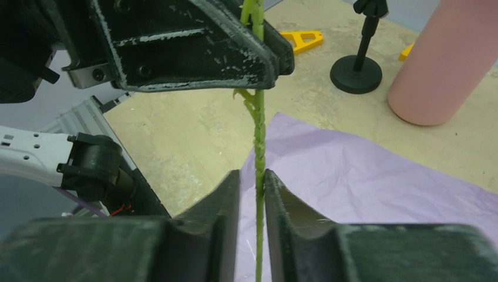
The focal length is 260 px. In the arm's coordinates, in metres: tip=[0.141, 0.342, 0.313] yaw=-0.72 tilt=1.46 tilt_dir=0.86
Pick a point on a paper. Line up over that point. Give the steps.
Paper: at (365, 186)
Where the gripper would land: (277, 279)
Gap right in the image ≈ 0.160 m
Gap up in the image ≈ 0.136 m
Image right, in the arm's axes = (cos(yaw), sin(yaw)) = (cos(-0.72), sin(-0.72)) = (0.752, -0.659)
Image up, in the arm's axes = (-sin(yaw), cos(yaw)) = (0.659, 0.752)
Move = gap right × image right + gap up × image up = 0.160 × (0.752, -0.659) + 0.136 × (0.659, 0.752) = (0.210, -0.003) m
Target = tip + move = (0.141, 0.342) + (0.210, -0.003) = (0.351, 0.339) m
Length of the move = √(0.210² + (-0.003)²) = 0.210 m
Lined up before the move (within 0.02 m)? 0.210 ≥ 0.02, so no
